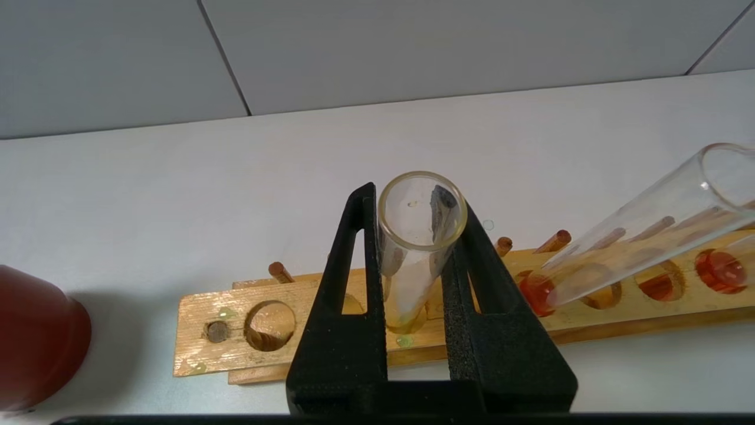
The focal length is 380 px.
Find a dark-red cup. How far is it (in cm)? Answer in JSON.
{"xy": [35, 342], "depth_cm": 20.8}
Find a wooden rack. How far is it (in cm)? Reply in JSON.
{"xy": [236, 306], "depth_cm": 17.4}
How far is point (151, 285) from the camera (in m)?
0.271
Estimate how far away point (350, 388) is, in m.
0.068
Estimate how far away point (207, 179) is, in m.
0.313
